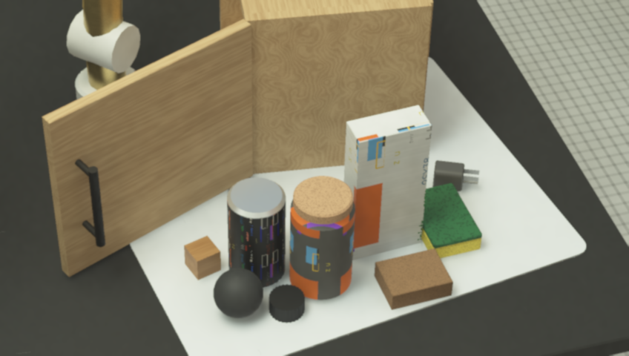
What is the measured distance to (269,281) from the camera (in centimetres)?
176.5

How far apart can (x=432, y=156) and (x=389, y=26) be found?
225 mm

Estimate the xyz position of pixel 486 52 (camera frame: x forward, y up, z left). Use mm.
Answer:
(2112, 173, -238)

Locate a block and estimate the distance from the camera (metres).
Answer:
[202, 257], 1.764 metres

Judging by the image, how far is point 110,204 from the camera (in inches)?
69.13

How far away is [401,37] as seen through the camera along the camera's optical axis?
1.81 meters

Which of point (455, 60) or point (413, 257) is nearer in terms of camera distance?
point (413, 257)

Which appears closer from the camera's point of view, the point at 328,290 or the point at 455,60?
the point at 328,290

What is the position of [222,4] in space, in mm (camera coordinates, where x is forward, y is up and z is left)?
(2074, 234, 124)

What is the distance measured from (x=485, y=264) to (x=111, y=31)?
54.9 cm

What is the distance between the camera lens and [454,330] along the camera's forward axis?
68.34 inches

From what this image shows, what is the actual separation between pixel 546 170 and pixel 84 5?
2.021 ft

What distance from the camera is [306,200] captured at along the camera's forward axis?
1.69 m

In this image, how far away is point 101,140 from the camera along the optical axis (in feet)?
5.54

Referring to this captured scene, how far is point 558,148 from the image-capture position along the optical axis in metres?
1.97

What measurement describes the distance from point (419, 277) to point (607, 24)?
202.0 centimetres

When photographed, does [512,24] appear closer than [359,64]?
No

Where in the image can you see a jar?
(322, 237)

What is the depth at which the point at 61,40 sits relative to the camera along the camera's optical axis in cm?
211.2
